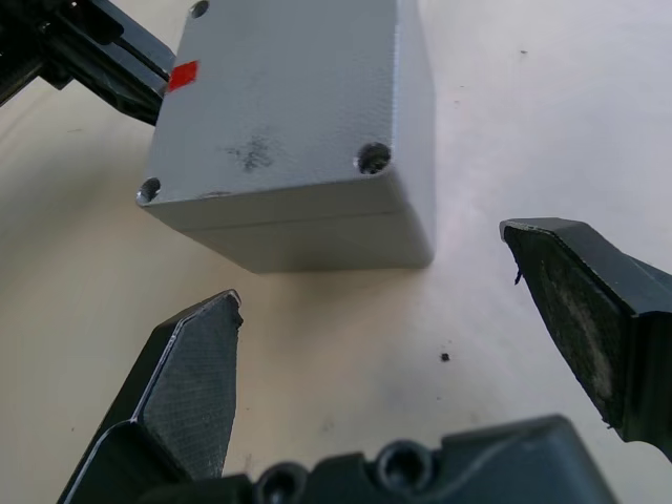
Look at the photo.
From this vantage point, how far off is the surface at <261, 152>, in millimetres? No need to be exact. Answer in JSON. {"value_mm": 103}
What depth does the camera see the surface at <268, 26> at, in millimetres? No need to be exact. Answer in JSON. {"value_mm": 121}
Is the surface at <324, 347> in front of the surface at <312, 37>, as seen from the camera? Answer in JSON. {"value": false}
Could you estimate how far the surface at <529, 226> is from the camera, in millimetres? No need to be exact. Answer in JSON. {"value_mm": 91}
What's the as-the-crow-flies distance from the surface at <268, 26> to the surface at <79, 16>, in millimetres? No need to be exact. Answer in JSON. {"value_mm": 78}
